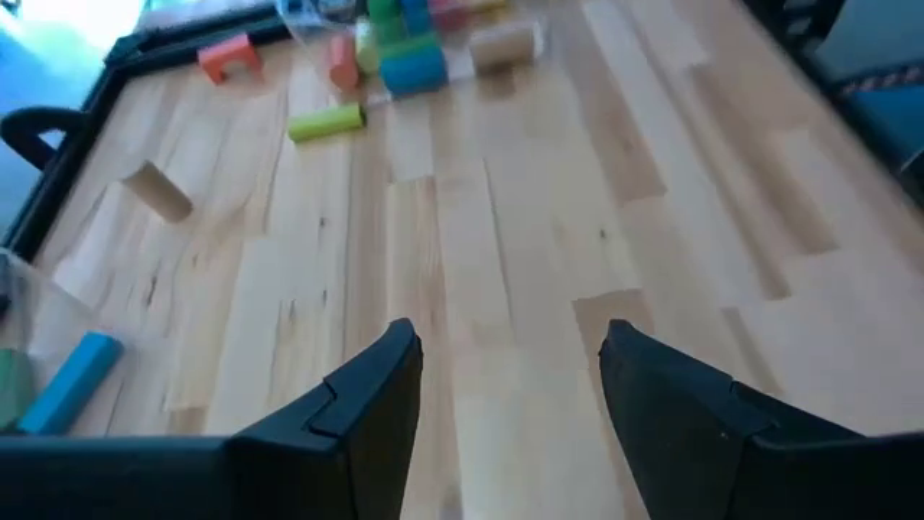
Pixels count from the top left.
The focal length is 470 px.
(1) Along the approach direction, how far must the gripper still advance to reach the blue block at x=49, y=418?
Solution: The blue block at x=49, y=418 lies ahead of the gripper tips, along the gripper axis, by 17.4 centimeters.
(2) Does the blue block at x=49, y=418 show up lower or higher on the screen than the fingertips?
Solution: The blue block at x=49, y=418 is lower in the image.
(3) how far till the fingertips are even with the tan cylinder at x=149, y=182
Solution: For the fingertips to be even with the tan cylinder at x=149, y=182, the arm must advance 31.5 centimeters.
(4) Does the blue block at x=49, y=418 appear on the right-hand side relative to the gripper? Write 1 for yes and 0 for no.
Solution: 0
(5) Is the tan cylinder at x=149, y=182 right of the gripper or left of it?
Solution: To center on the tan cylinder at x=149, y=182, the arm must translate left.
